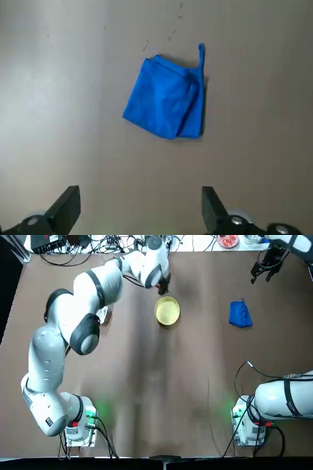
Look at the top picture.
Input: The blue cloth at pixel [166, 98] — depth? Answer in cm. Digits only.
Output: 40.4
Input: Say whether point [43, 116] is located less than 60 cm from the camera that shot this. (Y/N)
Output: Y.
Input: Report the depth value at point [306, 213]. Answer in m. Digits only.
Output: 0.496
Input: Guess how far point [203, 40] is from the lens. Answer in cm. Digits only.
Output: 39.3
